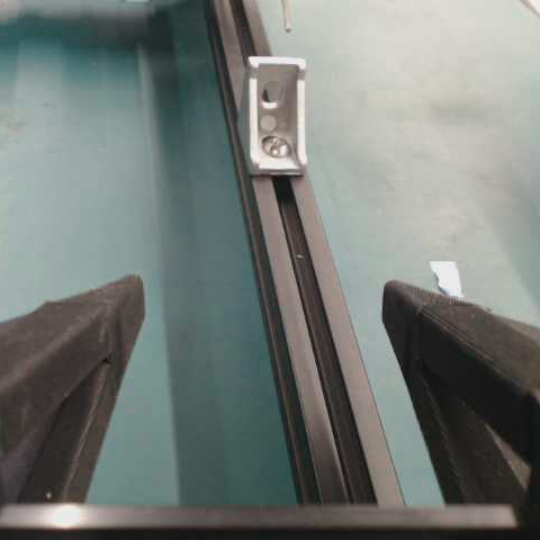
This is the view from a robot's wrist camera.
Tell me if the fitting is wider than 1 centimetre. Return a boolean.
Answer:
True
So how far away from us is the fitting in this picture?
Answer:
25 centimetres.
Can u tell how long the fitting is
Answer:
4 centimetres.
